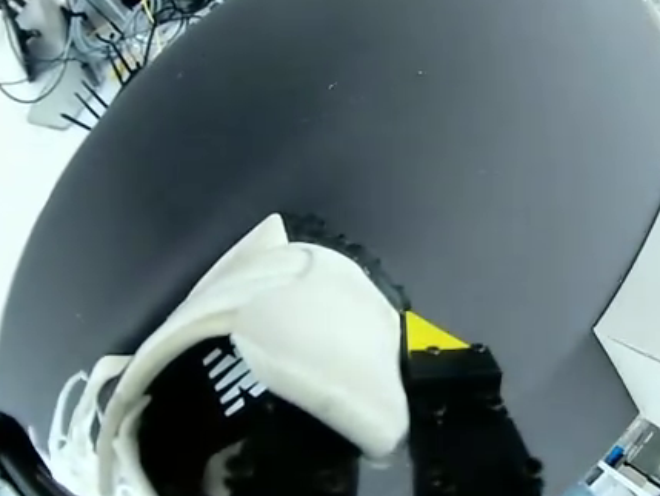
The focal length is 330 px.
- pixel (423, 285) camera range: 8.0 in
- Euclidean distance pixel (423, 285) to pixel (610, 356): 9.7 in
- pixel (596, 239) observed depth: 8.4 in
- pixel (637, 305) camera distance: 7.5 in
- farther target (pixel (534, 113), pixel (610, 356)): pixel (610, 356)
- pixel (337, 321) camera distance: 3.7 in
- pixel (610, 2) camera distance: 6.8 in
